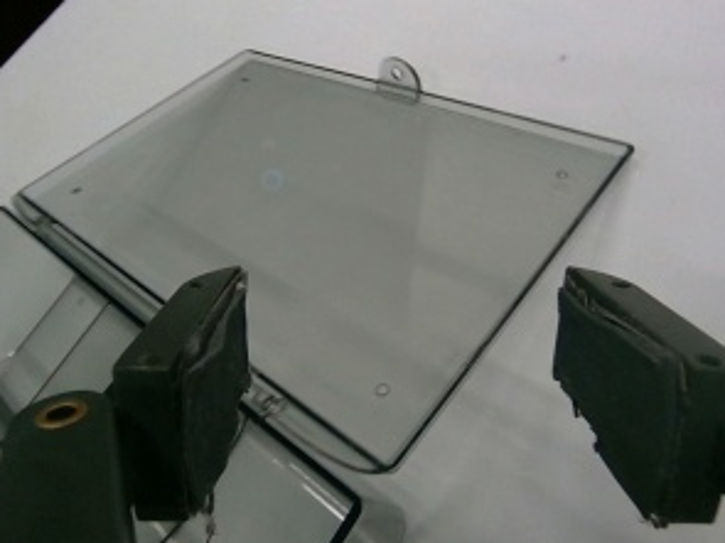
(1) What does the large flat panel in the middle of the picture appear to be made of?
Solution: It appears to be made of transparent, grey-tinted plastic.
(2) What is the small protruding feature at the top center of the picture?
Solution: It is a rounded tab with a hole in it.
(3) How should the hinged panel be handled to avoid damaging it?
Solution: Gently, without forcing the hinges
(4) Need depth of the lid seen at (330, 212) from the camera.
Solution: 19.8 centimeters
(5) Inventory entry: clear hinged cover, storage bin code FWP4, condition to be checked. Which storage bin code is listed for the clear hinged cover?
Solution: FWP4
